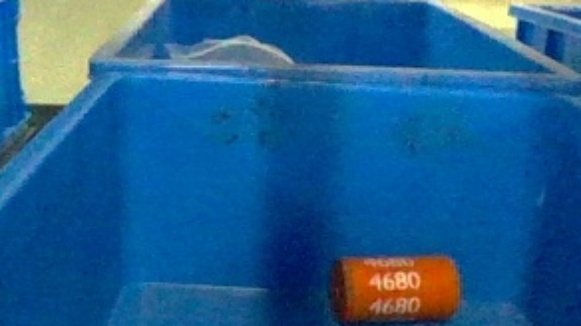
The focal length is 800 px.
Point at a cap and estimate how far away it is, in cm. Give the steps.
Pixel: (394, 291)
Edges: (332, 291), (460, 288)
Size in pixels = √((460 − 332)² + (291 − 288)²) = 128 px
Real size ≈ 8.5 cm
Distance from the camera = focal length × real size ÷ size in pixels = 800 × 8.5 ÷ 128 = 53.1 cm
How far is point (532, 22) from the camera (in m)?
0.906
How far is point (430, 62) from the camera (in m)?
0.945
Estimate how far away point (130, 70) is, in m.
0.541
